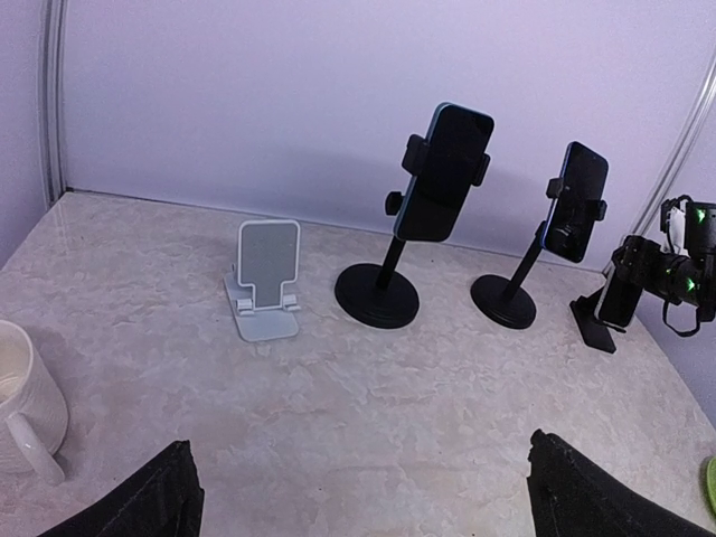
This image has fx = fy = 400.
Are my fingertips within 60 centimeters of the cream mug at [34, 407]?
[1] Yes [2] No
1
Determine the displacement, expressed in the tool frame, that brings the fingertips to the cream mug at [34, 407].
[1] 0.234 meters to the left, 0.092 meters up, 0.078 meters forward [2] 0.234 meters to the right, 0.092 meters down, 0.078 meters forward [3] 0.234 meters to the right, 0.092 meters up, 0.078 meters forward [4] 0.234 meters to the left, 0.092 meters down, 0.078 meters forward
4
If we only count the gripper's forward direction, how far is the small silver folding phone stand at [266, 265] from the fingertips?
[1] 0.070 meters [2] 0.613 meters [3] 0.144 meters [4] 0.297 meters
4
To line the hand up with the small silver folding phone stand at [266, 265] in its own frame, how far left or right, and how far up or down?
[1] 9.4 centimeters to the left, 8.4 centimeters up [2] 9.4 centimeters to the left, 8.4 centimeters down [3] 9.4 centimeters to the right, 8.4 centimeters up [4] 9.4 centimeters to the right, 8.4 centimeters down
2
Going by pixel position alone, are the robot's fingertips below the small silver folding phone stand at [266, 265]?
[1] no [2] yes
2
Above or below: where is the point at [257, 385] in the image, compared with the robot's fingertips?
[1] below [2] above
2
